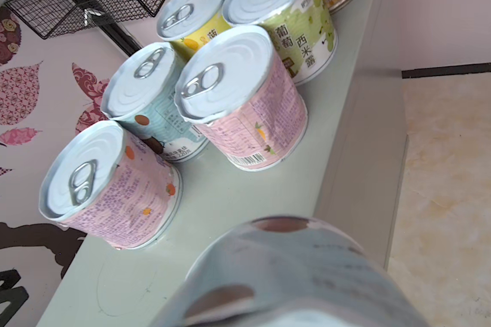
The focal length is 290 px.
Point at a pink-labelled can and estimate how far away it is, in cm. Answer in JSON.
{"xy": [239, 99], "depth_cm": 16.8}
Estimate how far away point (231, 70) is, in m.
0.185
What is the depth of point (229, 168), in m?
0.231
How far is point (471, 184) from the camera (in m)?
0.478
